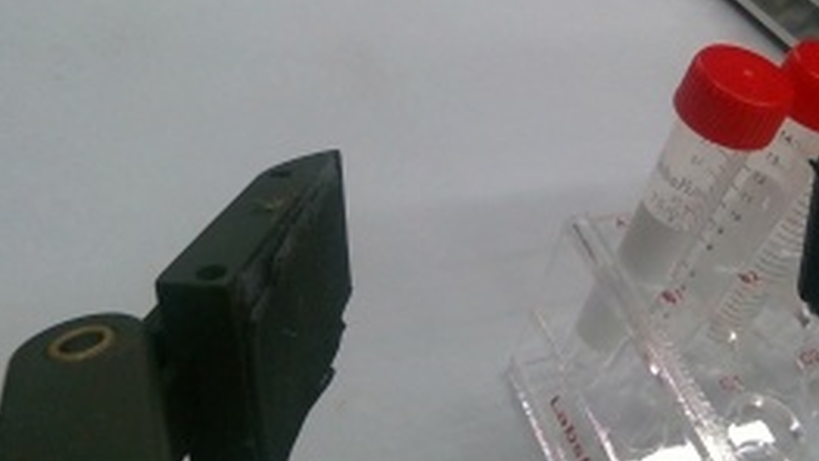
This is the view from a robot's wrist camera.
Input: Set the gripper width for the red cap at column 733, row 91: how wide is it? I need it in centimetres. Number only.
Output: 2.0
